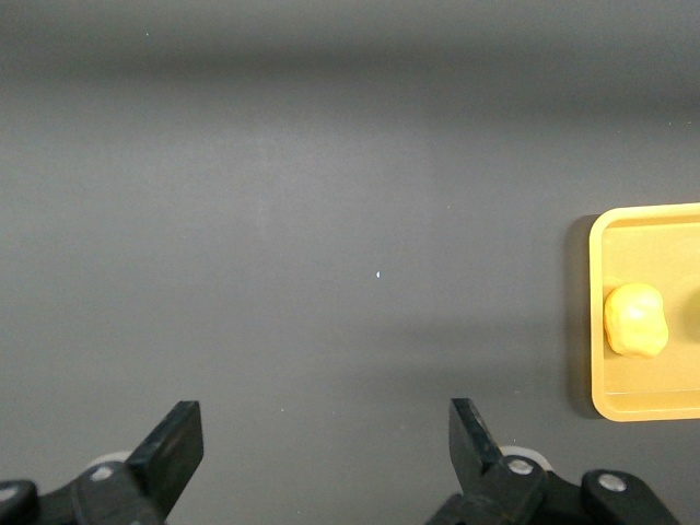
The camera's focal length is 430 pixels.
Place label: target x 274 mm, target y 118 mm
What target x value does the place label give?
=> The label gives a target x of 274 mm.
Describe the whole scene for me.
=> The camera looks down on a mostly empty grey surface, with two black gripper fingers reaching in from the bottom. On the right, a shallow yellow tray is partly cut off by the edge of the photo, and it holds a small, lumpy yellow object.
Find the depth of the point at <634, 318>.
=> 19.1 inches
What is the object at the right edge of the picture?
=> A yellow tray
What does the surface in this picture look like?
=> It is a plain, smooth dark grey surface with a few tiny light specks.
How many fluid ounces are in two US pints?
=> 32 fluid ounces
